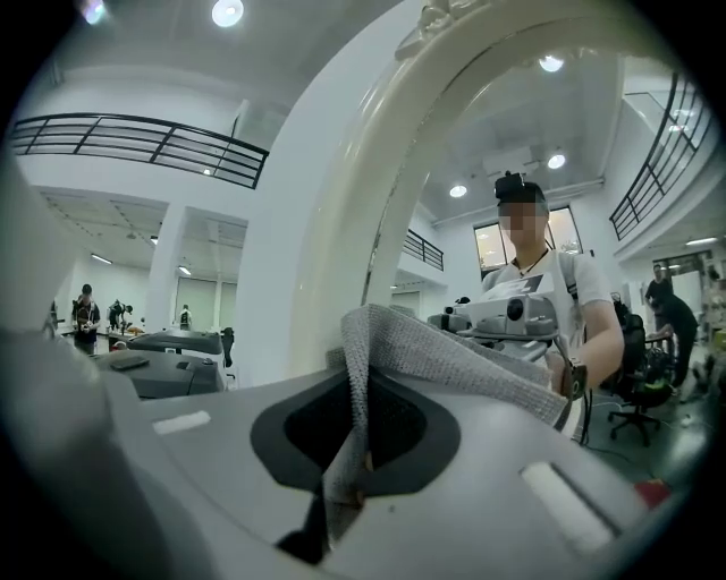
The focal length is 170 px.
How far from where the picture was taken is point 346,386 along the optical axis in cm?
9.1

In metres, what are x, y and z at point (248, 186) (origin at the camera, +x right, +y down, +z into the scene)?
(-1.638, -1.410, 1.973)

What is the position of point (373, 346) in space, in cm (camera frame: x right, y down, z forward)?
(0.6, 4.0, 10.7)

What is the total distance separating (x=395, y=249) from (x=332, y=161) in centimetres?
8.6

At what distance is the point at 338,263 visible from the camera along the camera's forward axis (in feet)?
0.33

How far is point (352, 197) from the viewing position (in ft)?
0.31

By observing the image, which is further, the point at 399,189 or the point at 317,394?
the point at 399,189

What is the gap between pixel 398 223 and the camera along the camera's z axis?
120 mm

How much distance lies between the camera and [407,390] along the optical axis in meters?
0.08

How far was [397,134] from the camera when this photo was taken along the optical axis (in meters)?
0.09

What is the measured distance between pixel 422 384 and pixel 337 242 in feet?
0.30

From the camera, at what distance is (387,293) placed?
5.13 inches

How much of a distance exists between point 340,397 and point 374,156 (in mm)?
145

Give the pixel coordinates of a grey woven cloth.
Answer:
(455, 363)

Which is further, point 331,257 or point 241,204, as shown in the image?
point 241,204

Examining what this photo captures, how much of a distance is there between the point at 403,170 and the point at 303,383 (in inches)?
5.80

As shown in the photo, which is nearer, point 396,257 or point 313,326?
point 313,326

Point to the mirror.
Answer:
(340, 214)

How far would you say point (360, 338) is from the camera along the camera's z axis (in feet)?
0.33
